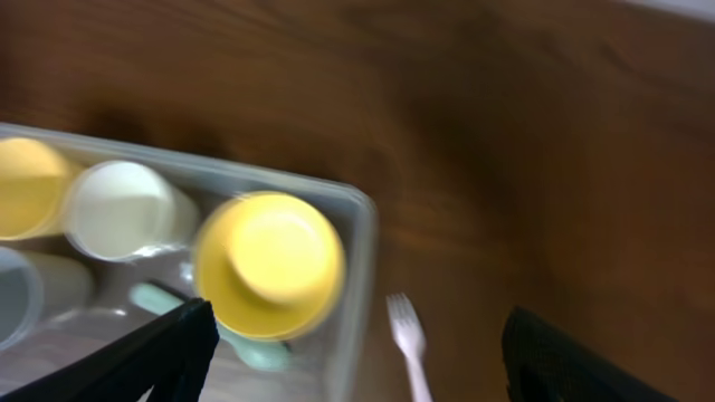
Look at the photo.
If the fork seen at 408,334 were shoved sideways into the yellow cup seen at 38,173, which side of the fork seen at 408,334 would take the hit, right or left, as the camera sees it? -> left
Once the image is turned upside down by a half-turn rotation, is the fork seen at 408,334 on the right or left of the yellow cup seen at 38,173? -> left
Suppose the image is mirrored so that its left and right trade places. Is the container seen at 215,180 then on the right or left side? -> right
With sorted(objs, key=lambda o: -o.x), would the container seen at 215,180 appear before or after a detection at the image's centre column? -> after
